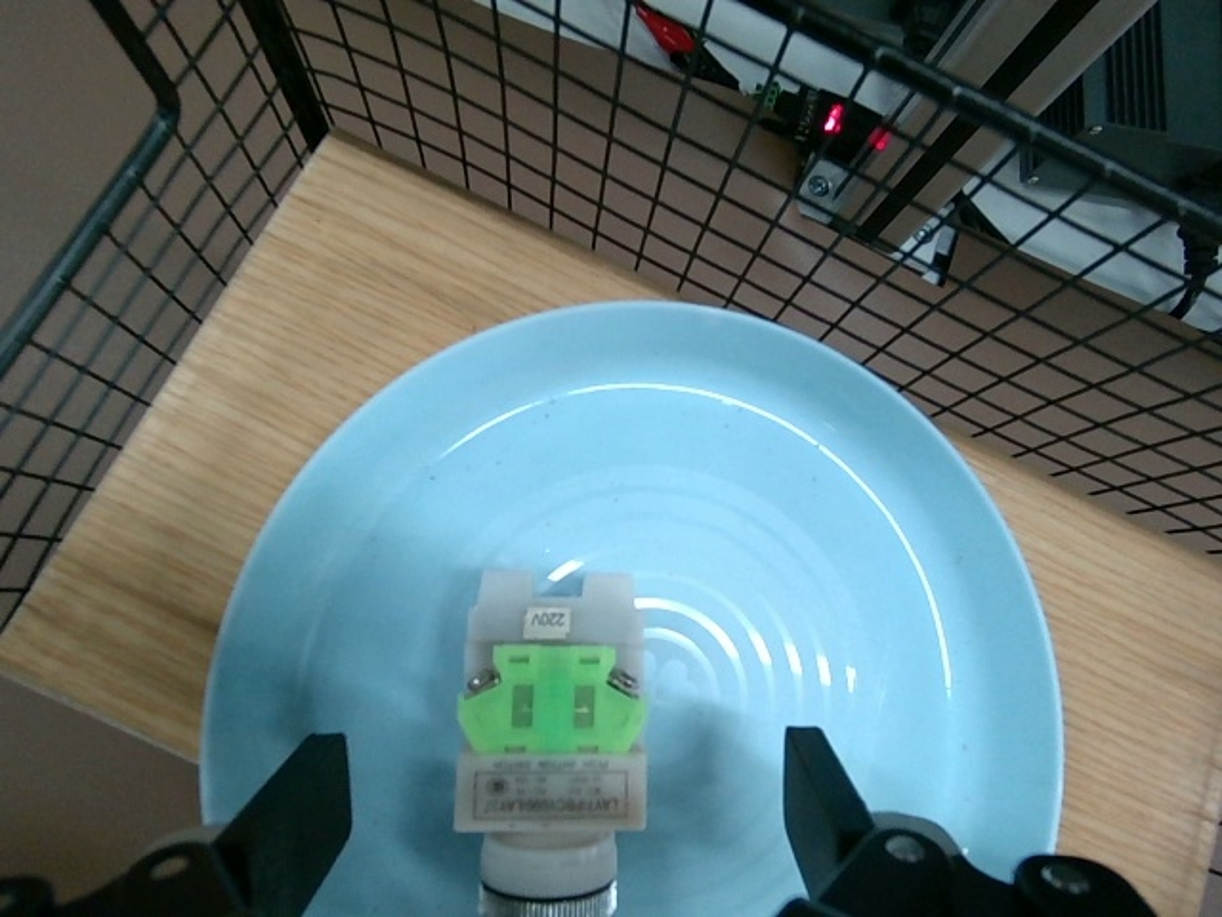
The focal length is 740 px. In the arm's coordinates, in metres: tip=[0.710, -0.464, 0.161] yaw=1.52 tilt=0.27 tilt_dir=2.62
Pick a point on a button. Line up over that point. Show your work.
Button: at (550, 719)
Going straight down, the gripper lands at: (570, 746)
Offset right in the picture ~ -0.005 m
Offset up in the picture ~ 0.010 m
Picture right, in the arm's axes = (cos(yaw), sin(yaw)) = (cos(1.52), sin(1.52)) = (0.051, 0.999)
Picture up, in the arm's axes = (-sin(yaw), cos(yaw)) = (-0.999, 0.051)
Move = offset right * picture right + offset up * picture up = -0.005 * (0.051, 0.999) + 0.010 * (-0.999, 0.051) = (-0.010, -0.004) m
Goal = tip + move = (0.710, -0.464) + (-0.010, -0.004) = (0.700, -0.468) m
Distance to move = sqrt((-0.010)**2 + (-0.004)**2) = 0.011 m
Already lined up (within 0.02 m)? 0.011 < 0.02, so yes
